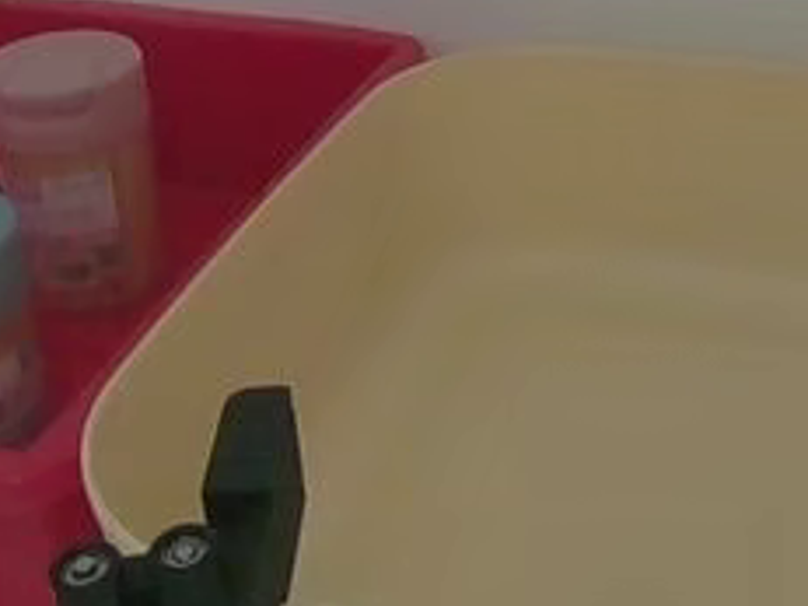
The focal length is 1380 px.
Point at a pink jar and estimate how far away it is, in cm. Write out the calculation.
Pixel: (61, 96)
Endpoints: (53, 32), (99, 305)
Apparent size = sqrt((99 - 53)**2 + (305 - 32)**2) = 277 px
Physical size ~ 8.7 cm
Distance from the camera = focal length * physical size / apparent size = 1380 * 8.7 / 277 = 43.3 cm
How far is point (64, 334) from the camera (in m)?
0.432
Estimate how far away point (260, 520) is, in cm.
15.5
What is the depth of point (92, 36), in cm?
43.7
